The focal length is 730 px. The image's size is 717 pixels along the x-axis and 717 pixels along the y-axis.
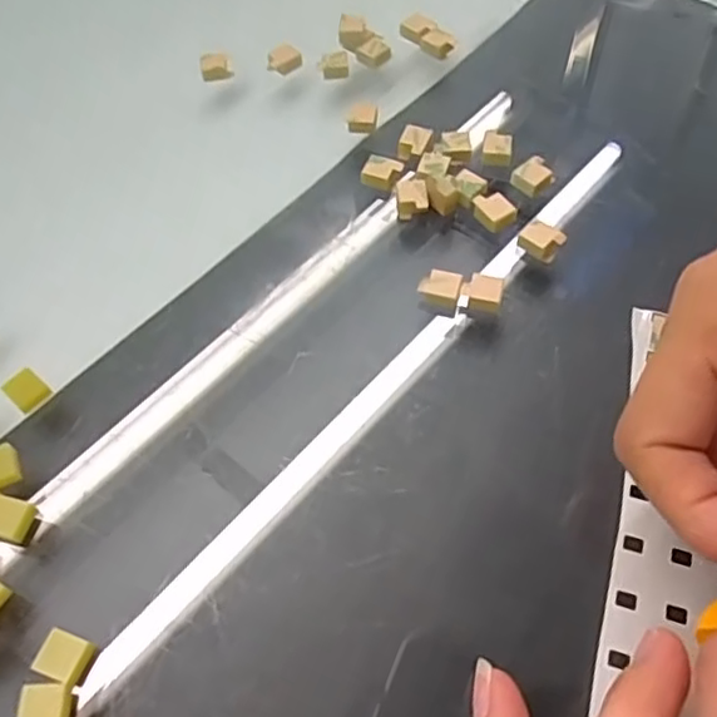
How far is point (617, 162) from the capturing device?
3.657ft

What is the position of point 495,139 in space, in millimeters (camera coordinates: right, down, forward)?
(49, -78, 258)

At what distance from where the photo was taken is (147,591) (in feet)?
2.92

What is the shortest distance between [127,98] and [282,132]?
76.2cm

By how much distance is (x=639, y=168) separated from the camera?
111.2cm

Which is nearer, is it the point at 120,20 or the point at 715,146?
the point at 120,20

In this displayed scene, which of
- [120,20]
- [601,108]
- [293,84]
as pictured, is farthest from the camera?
[601,108]

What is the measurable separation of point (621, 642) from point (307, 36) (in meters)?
0.88

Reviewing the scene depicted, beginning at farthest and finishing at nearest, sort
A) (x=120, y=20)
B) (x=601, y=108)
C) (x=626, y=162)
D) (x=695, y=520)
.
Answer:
(x=601, y=108) > (x=626, y=162) > (x=120, y=20) > (x=695, y=520)

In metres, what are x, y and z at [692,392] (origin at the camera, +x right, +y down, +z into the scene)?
(0.072, 0.007, 0.156)

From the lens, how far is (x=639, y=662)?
15.4 centimetres

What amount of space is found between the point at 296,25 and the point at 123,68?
0.757ft

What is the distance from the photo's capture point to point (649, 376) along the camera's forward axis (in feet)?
0.53

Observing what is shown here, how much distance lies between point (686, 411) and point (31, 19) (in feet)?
3.07

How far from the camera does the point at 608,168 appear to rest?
1.12 metres

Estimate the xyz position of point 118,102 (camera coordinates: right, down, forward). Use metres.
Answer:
(-0.316, -0.337, 0.956)

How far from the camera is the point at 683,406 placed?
15.7 cm

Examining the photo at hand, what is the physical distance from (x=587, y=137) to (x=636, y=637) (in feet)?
3.98

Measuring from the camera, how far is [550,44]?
1.13 m

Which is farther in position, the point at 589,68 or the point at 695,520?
the point at 589,68

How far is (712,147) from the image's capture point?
4.157 ft

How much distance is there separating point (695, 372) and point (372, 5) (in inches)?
34.00

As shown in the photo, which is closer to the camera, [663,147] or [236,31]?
[236,31]
